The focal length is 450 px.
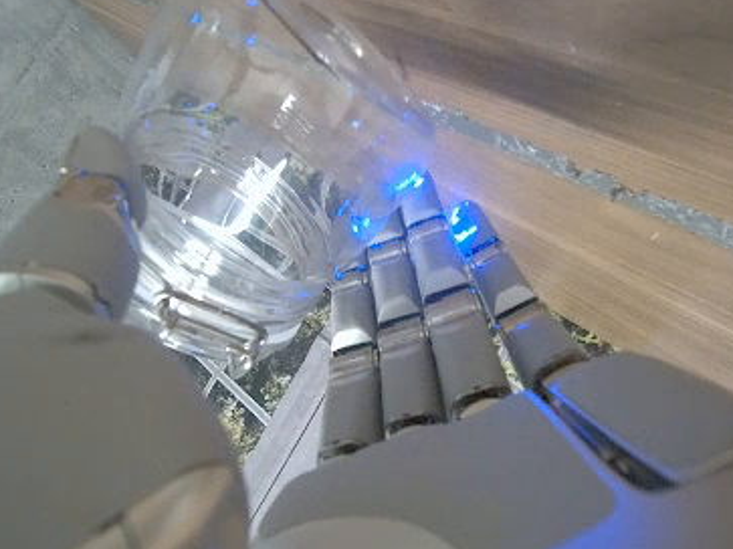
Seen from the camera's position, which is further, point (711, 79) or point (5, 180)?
point (5, 180)

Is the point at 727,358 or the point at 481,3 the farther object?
the point at 727,358

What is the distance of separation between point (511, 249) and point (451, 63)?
20.1 cm

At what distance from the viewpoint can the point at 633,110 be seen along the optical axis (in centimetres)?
17.9

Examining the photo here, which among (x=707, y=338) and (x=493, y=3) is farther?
(x=707, y=338)

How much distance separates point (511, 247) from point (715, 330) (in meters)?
0.165

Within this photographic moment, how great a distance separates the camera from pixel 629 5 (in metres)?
0.147

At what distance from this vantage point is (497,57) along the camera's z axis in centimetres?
21.1

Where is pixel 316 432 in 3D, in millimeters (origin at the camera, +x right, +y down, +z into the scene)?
(-60, 180, 547)

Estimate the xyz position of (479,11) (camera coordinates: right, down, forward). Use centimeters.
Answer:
(4.8, -10.0, 19.6)

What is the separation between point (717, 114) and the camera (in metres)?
0.155

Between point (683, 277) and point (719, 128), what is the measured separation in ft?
0.393

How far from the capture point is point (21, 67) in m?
0.789

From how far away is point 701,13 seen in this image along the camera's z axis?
0.134m

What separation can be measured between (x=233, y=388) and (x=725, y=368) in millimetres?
552

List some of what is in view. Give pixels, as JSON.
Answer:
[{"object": "jar", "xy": [221, 225]}]

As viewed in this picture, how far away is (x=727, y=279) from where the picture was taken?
0.737 feet

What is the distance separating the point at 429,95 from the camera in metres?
0.282
